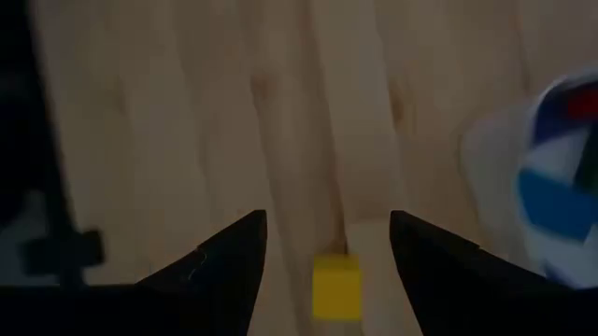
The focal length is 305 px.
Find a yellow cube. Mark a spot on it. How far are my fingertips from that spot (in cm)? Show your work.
Where the fingertips would meet: at (331, 220), depth ≈ 10.9 cm
Yellow cube: at (335, 286), depth ≈ 18.6 cm
Ahead = object depth - fingertip depth = 18.6 - 10.9 = 7.7 cm
Right of the fingertips ≈ 1.0 cm
Down from the fingertips ≈ 5.4 cm
Total distance = sqrt(ahead^2 + right^2 + down^2) = sqrt(7.7^2 + 1.0^2 + 5.4^2) = 9.5 cm
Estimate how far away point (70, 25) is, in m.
0.22
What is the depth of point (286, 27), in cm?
21.0
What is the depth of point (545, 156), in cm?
19.5
